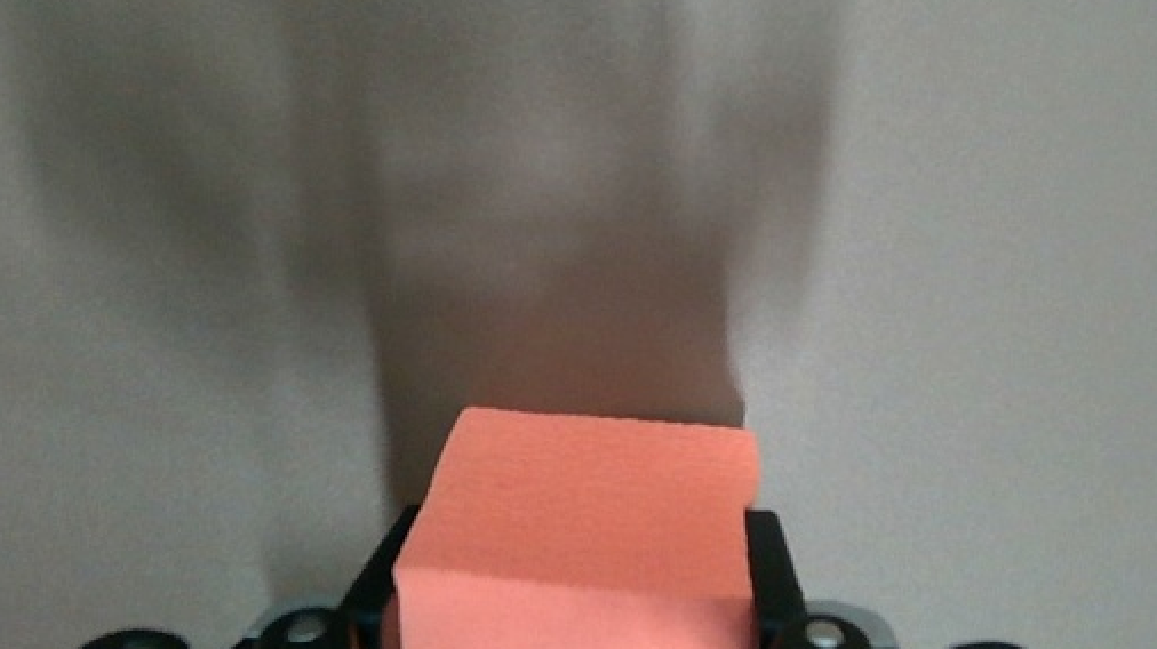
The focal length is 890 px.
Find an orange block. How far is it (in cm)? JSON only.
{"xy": [575, 570], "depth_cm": 13.2}
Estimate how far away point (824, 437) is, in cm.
18.8
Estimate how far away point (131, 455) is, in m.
0.174
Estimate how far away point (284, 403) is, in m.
0.173
